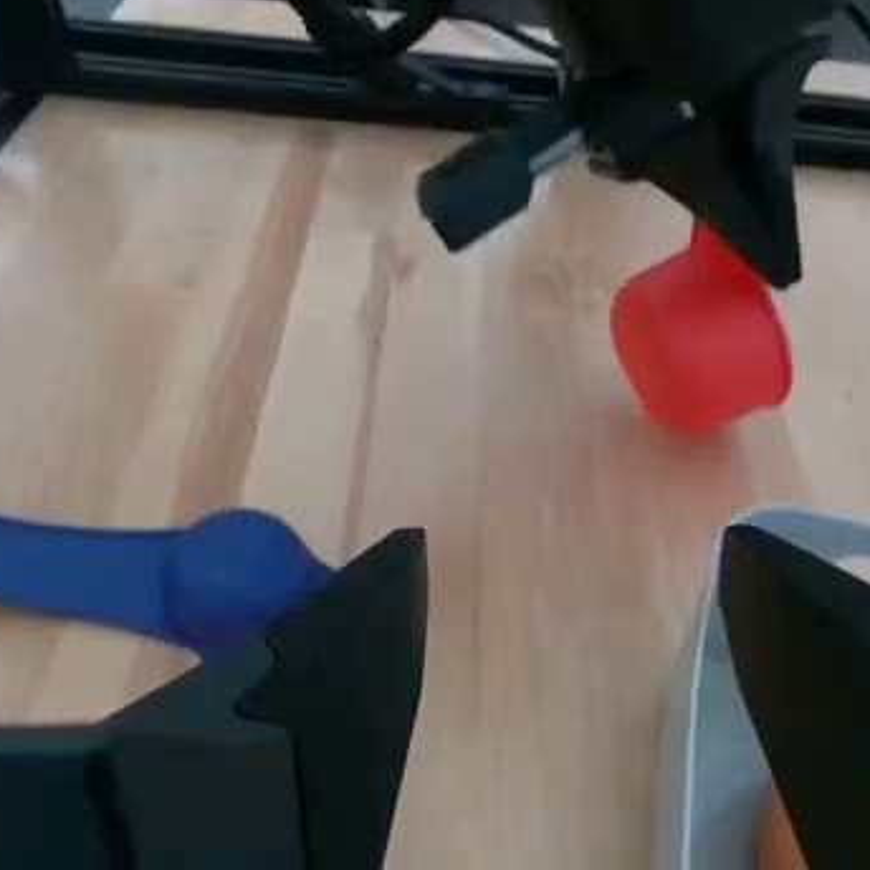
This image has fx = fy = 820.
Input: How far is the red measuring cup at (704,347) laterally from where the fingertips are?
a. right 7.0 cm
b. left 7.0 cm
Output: a
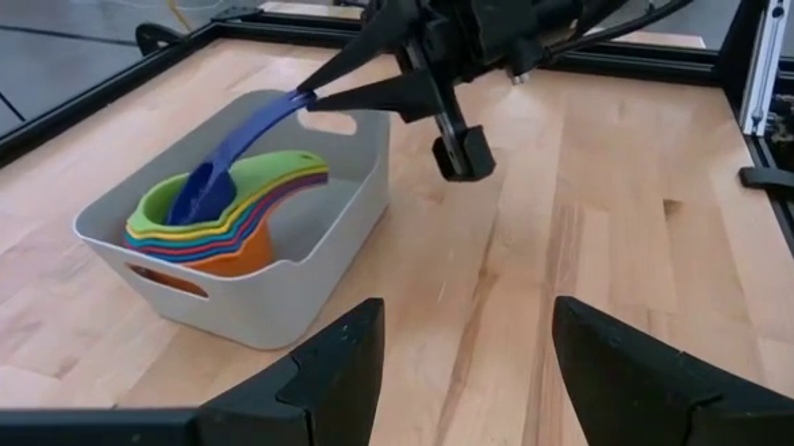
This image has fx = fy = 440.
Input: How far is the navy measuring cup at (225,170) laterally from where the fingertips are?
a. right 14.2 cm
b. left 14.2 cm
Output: b
